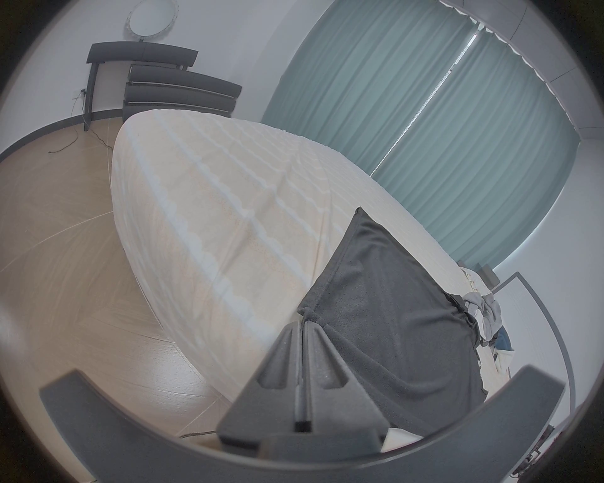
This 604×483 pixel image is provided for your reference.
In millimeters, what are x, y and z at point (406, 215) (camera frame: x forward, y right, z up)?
(955, 687, 174)

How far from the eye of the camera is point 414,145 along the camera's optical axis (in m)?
1.185

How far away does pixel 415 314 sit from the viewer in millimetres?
220

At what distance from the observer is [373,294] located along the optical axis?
0.202 metres

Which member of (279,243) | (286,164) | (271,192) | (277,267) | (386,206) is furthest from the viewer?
(386,206)

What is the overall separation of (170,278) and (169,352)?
15.65 inches

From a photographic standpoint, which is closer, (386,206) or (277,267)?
(277,267)

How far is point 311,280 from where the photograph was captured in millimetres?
180

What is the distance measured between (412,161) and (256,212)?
167.0 cm

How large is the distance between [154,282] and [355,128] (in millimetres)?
1882

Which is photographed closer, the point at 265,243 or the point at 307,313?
the point at 307,313

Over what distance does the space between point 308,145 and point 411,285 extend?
76.7 cm

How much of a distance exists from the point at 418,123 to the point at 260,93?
1.816 metres

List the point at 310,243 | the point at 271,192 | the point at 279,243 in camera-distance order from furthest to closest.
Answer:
the point at 271,192
the point at 310,243
the point at 279,243

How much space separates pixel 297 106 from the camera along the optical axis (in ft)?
5.303

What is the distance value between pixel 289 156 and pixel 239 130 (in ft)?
0.546

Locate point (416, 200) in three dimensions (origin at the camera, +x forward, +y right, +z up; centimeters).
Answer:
(134.4, 110.0, 39.6)

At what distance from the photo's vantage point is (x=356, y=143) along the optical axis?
4.806ft

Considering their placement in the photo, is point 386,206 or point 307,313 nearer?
point 307,313

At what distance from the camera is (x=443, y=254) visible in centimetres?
91.6

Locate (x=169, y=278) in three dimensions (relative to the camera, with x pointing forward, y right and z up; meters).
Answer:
(0.136, -0.134, -0.037)

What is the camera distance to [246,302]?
131 millimetres

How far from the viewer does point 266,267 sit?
0.163 metres
